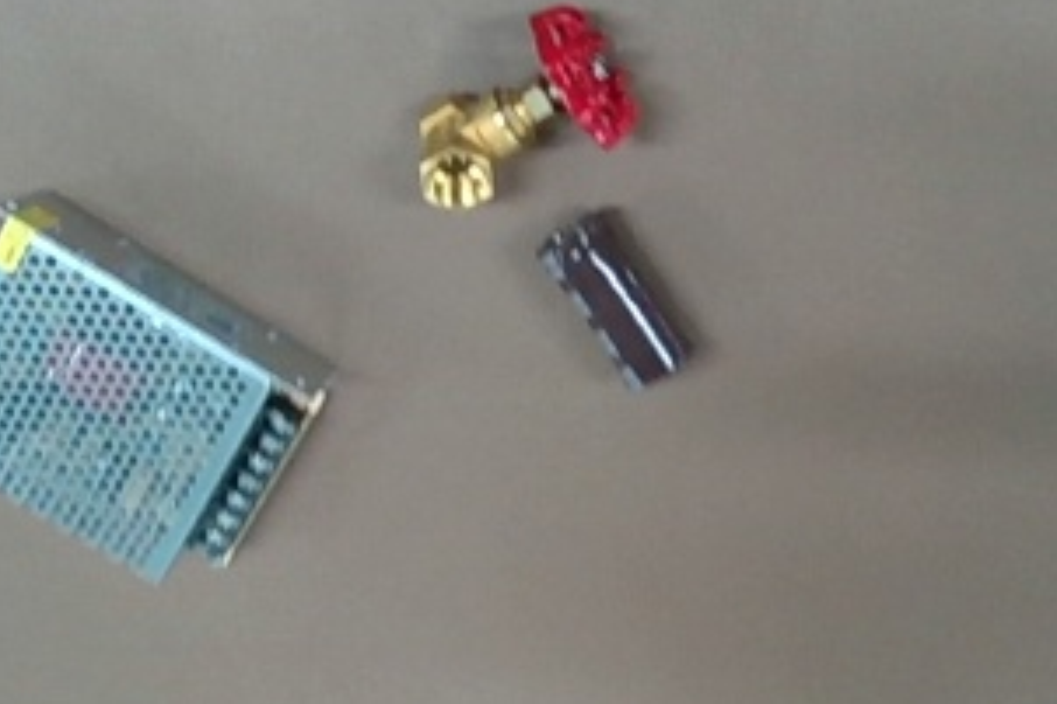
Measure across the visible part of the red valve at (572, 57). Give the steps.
Physical size ≈ 4.9 cm
Edges: (546, 8), (618, 140)
Apparent size = √((618 - 546)² + (140 - 8)²) = 150 px
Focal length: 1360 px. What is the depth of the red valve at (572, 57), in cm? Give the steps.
Distance from the camera = focal length × physical size / apparent size = 1360 × 4.9 / 150 = 44.4 cm
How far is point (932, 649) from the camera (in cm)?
53.5
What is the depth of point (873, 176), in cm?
48.2
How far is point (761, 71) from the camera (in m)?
0.474
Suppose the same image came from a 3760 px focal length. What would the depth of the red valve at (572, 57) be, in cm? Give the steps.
Distance from the camera = focal length × physical size / apparent size = 3760 × 4.9 / 150 = 122.8 cm
